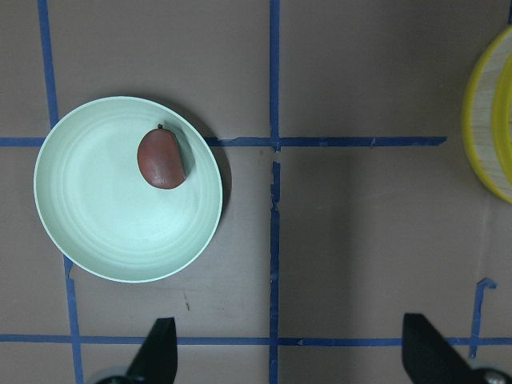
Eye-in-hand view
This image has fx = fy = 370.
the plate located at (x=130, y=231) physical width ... 20 centimeters
